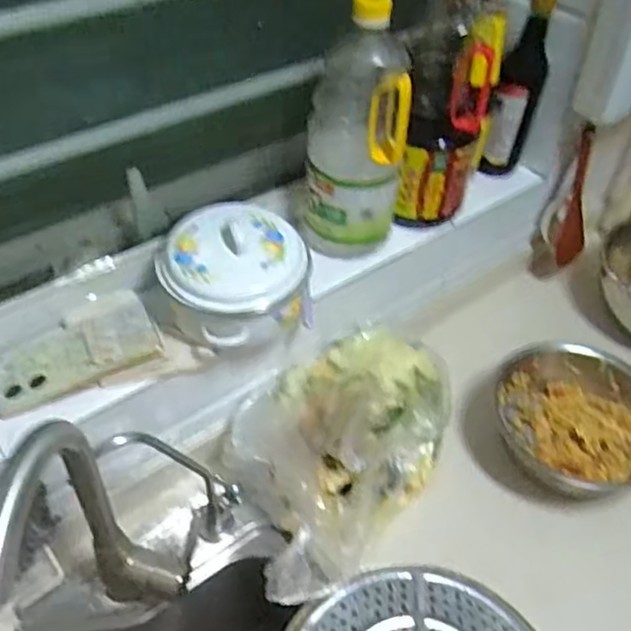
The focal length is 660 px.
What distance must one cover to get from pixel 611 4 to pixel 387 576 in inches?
28.84

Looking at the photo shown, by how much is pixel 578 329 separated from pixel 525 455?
35.6 centimetres

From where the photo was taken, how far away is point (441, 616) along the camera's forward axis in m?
0.684

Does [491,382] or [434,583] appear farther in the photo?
[491,382]

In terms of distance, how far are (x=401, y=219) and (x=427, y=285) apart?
0.471 feet

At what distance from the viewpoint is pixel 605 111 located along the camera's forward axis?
91.2 centimetres

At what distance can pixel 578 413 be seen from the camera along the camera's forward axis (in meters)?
0.825

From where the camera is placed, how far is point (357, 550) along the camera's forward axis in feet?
2.301

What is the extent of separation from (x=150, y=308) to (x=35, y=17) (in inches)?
11.76

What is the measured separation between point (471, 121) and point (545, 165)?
10.61 inches

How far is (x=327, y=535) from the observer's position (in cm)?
72.4

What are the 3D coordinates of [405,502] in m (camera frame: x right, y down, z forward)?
(0.104, 0.217, 0.752)

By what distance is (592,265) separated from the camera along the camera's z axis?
1.061m

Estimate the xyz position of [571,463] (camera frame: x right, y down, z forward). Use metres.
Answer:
(0.307, 0.178, 0.784)

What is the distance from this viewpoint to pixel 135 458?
0.749 metres

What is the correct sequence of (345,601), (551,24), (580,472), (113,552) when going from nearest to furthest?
1. (113,552)
2. (345,601)
3. (580,472)
4. (551,24)

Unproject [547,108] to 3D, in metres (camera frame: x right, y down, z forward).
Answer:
(0.330, -0.294, 0.956)

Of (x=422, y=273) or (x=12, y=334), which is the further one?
(x=422, y=273)

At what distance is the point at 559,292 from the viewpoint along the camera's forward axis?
1.101 meters

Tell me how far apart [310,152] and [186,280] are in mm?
229

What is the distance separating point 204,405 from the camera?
34.97 inches

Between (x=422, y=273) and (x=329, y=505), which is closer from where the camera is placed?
(x=329, y=505)

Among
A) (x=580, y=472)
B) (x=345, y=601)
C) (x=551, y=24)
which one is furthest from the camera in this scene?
(x=551, y=24)
